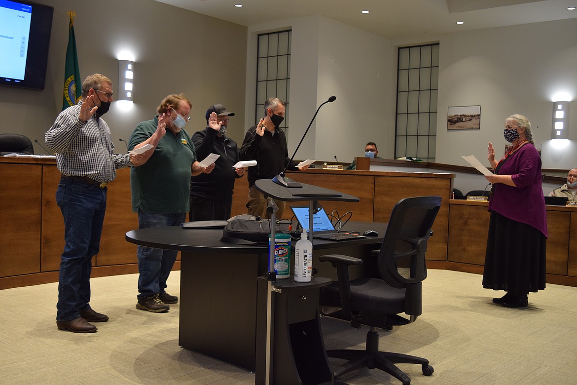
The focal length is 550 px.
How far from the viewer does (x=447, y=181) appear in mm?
5703

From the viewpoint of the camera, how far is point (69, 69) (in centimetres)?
664

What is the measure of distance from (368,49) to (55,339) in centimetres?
776

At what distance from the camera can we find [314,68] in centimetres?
849

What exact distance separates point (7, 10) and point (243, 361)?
536cm

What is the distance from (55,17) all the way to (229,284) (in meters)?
5.38

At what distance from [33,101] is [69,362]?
4764mm

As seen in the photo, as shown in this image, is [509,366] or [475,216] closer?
[509,366]

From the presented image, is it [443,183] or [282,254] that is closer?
[282,254]

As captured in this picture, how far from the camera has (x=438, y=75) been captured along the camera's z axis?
9.76 metres

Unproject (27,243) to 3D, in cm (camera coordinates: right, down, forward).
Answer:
(-206, 40, 431)

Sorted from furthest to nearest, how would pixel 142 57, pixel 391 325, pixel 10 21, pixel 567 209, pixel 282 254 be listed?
1. pixel 142 57
2. pixel 10 21
3. pixel 567 209
4. pixel 391 325
5. pixel 282 254

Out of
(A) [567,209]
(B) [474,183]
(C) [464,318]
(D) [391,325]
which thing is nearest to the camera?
(D) [391,325]

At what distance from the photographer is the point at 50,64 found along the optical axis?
6.67m

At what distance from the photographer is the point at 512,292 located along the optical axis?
424 cm

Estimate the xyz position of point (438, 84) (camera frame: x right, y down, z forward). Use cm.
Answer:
(266, -191, 968)

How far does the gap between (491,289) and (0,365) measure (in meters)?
3.87

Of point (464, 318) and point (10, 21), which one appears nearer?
point (464, 318)

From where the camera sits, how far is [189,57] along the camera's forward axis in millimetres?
8203

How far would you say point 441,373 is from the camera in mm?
2711

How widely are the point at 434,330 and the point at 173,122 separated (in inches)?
85.5

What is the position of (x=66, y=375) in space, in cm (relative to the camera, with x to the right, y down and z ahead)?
(-102, 84, 251)

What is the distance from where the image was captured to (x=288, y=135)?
8836mm
